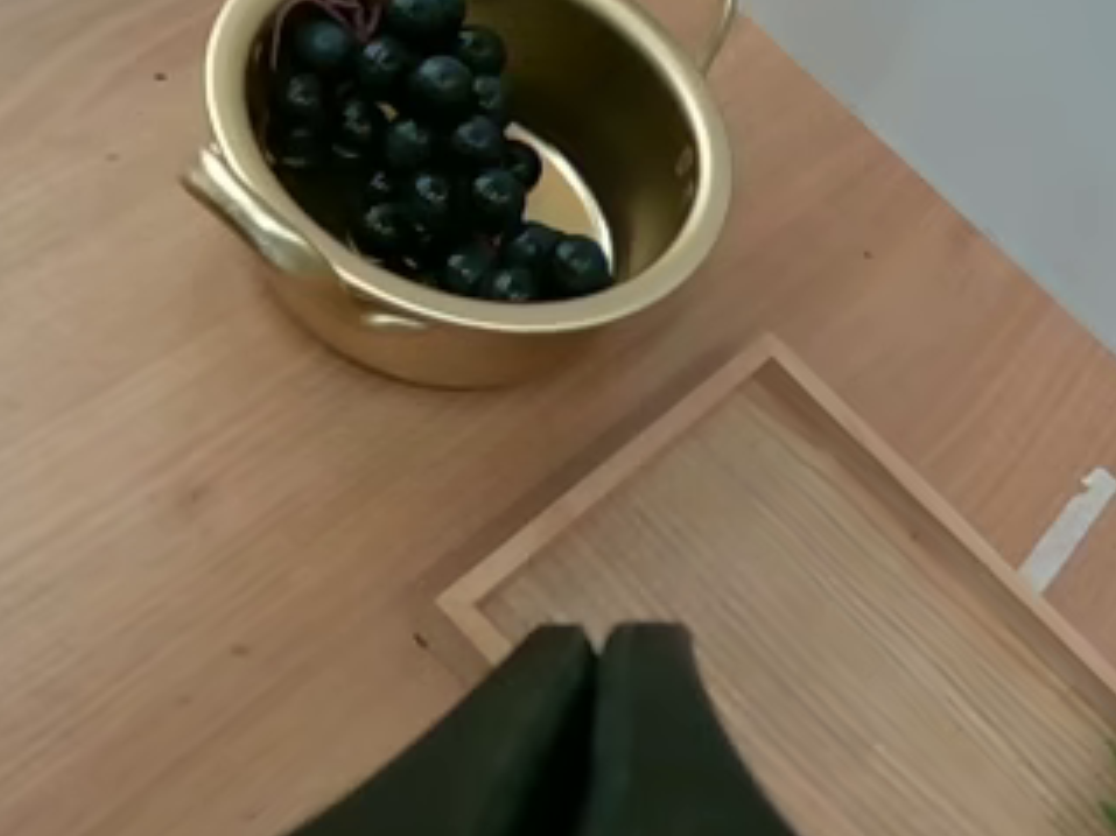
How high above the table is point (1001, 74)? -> ~6.6cm
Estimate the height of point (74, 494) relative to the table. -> ~0.0cm
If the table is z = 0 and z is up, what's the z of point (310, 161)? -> ~2.3cm
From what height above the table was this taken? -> ~38.2cm
